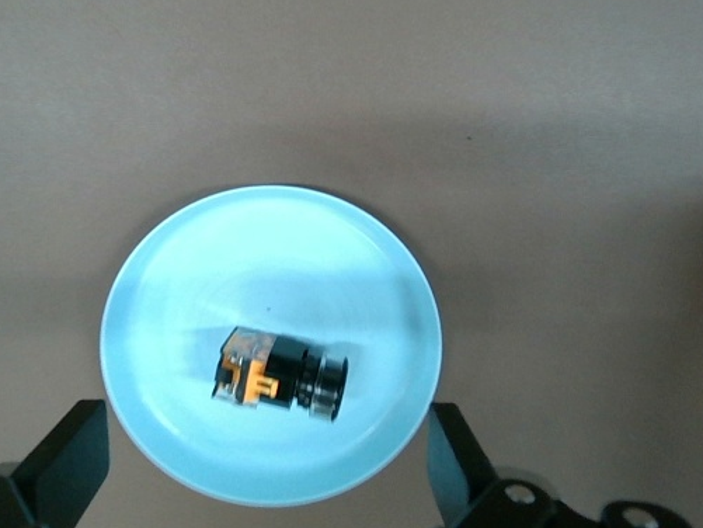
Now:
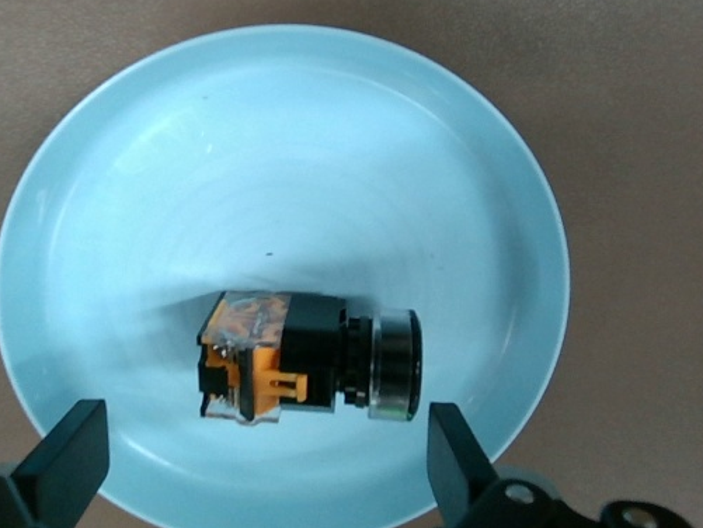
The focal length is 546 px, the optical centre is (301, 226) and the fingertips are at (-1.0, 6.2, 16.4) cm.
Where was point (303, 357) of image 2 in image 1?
[278, 370]
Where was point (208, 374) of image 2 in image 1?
[221, 371]
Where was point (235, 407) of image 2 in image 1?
[233, 394]
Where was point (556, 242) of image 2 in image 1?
[436, 329]
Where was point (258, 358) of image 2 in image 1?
[253, 366]
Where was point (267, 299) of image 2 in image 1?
[262, 336]
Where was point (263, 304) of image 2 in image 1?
[259, 337]
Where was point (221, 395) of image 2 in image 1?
[226, 384]
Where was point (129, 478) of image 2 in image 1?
[156, 433]
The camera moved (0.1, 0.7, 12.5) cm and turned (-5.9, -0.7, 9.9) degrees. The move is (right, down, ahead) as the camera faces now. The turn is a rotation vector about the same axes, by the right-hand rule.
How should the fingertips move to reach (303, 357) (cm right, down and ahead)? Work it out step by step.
Match in image 1: (278, 370)
Lens distortion: small
Corrected for the turn = (278, 370) rotated by (5.9, 0.7, -9.9) degrees = (305, 313)
Shift in y = 313 - 357 = -44 px
Pixels from centre = 313 - 226 = 87 px
Depth = (focal length * move down - pixels from centre * move ahead) / shift = (546 * 0.7 - 87 * 12.5) / (-44) = (382.2 - 1087.5) / (-44) = -705.3 / (-44) = 16.0 cm
Right of the camera = (x - centre x) * depth / focal length = (303 - 301) * 16.0 / 546 = 0.1 cm
Down from the camera = (y - centre y) * depth / focal length = (357 - 226) * 16.0 / 546 = 3.8 cm
From the fingertips = (right, down, depth) - fingertips = (0.1, 3.8, 16.0) - (-1.0, 6.2, 16.4) = (1.1, -2.4, -0.4) cm
If I closed now, would that point be between the fingertips? no
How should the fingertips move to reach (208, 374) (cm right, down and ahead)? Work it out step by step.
Match in image 1: (221, 371)
Lens distortion: small
Corrected for the turn = (221, 371) rotated by (5.9, 0.7, -9.9) degrees = (250, 323)
Shift in y = 323 - 374 = -51 px
Pixels from centre = 323 - 226 = 97 px
Depth = (focal length * move down - pixels from centre * move ahead) / shift = (546 * 0.7 - 97 * 12.5) / (-51) = (382.2 - 1212.5) / (-51) = -830.3 / (-51) = 16.3 cm
Right of the camera = (x - centre x) * depth / focal length = (208 - 301) * 16.3 / 546 = -2.8 cm
Down from the camera = (y - centre y) * depth / focal length = (374 - 226) * 16.3 / 546 = 4.4 cm
From the fingertips = (right, down, depth) - fingertips = (-2.8, 4.4, 16.3) - (-1.0, 6.2, 16.4) = (-1.8, -1.8, -0.1) cm
If I closed now, would that point be between the fingertips? no
